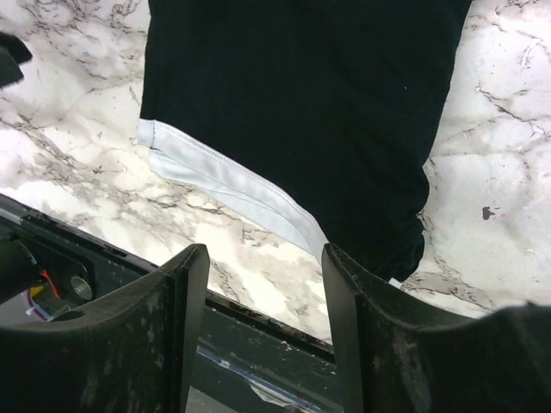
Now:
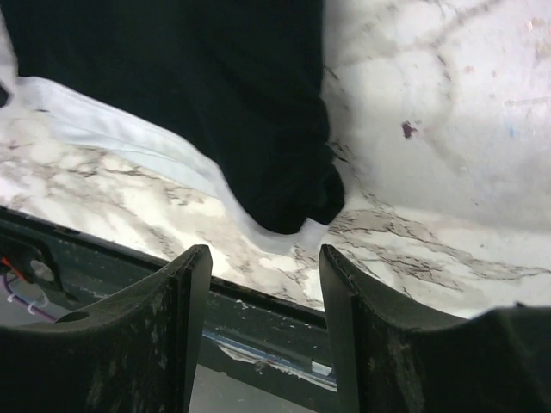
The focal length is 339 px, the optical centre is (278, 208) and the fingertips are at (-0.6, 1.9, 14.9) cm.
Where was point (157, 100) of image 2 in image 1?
[270, 157]
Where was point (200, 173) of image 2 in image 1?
[291, 222]
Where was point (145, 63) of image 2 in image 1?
[267, 126]
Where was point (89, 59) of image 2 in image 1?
[215, 115]
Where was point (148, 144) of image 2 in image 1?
[247, 191]
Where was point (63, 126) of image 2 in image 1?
[167, 163]
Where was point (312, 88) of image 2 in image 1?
[420, 169]
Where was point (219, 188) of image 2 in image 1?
[311, 238]
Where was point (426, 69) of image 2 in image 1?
[512, 169]
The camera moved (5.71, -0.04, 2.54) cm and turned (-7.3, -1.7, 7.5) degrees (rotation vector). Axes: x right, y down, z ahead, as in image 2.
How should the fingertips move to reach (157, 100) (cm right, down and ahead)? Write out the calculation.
In image 1: (270, 157)
Lens distortion: small
With the camera's turn undone = (270, 157) rotated by (7.3, 1.7, -7.5) degrees = (270, 113)
Parallax in x = 270 − 157 = 113 px
Pixels from centre = 270 − 278 = -8 px
Depth = (focal length × move right − pixels from centre × move ahead) / parallax = (339 × 5.71 − (-8) × 2.54) / 113 = (1935.69 − (-20.32)) / 113 = 1956.01 / 113 = 17.3 cm
Right of the camera = (x − centre x) × depth / focal length = (157 − 278) × 17.3 / 339 = -6.2 cm
Down from the camera = (y − centre y) × depth / focal length = (100 − 208) × 17.3 / 339 = -5.5 cm
Offset = (right, down, depth) − fingertips = (-6.2, -5.5, 17.3) − (-0.6, 1.9, 14.9) = (-5.6, -7.4, 2.4) cm
Would the fingertips close on that exact spot? no
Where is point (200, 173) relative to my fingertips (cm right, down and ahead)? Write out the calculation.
In image 1: (291, 222)
Lens distortion: small
With the camera's turn undone = (291, 222) rotated by (7.3, 1.7, -7.5) degrees = (300, 176)
Parallax in x = 300 − 200 = 100 px
Pixels from centre = 300 − 278 = 22 px
Depth = (focal length × move right − pixels from centre × move ahead) / parallax = (339 × 5.71 − 22 × 2.54) / 100 = (1935.69 − 55.88) / 100 = 1879.81 / 100 = 18.8 cm
Right of the camera = (x − centre x) × depth / focal length = (200 − 278) × 18.8 / 339 = -4.3 cm
Down from the camera = (y − centre y) × depth / focal length = (173 − 208) × 18.8 / 339 = -1.9 cm
Offset = (right, down, depth) − fingertips = (-4.3, -1.9, 18.8) − (-0.6, 1.9, 14.9) = (-3.7, -3.8, 3.9) cm
Would the fingertips close on that exact spot? no
